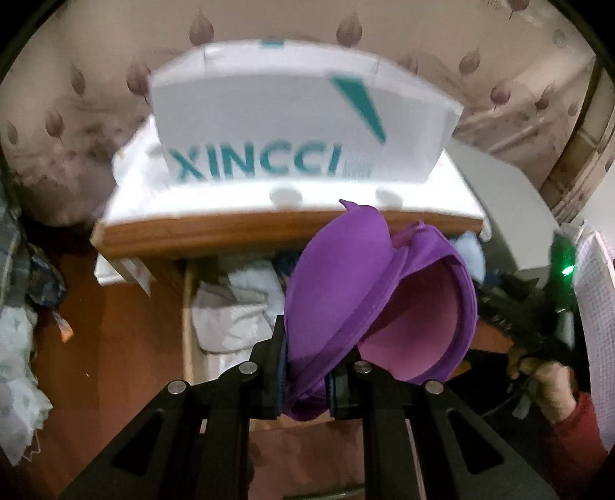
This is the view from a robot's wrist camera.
- Measure the straight-line distance from the open wooden drawer at pixel (188, 308) to point (182, 204). No need to be exact.
- 17cm
- Estimate how far from the lens point (260, 75) is. No need to be exact.
- 13cm
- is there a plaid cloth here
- no
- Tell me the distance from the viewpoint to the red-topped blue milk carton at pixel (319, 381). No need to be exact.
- can't see any red-topped blue milk carton
- Where in the image can you see the purple bra?
- (346, 285)
